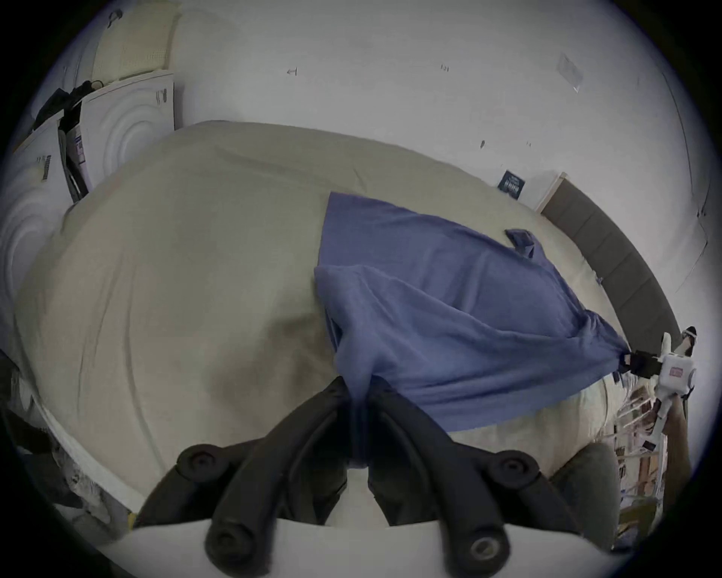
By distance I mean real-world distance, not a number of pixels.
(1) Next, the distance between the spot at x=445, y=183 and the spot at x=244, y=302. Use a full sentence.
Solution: The Euclidean distance from the spot at x=445, y=183 to the spot at x=244, y=302 measures 67.1 centimeters.
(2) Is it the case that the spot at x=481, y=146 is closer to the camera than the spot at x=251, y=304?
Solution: No
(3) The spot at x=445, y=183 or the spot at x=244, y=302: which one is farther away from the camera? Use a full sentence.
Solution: Comparing the spot at x=445, y=183 with the spot at x=244, y=302, the object at greater depth is the spot at x=445, y=183.
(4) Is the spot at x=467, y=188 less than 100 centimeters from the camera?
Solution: Yes
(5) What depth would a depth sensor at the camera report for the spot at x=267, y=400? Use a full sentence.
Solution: The spot at x=267, y=400 lies at roughly 14.5 centimeters from the camera.
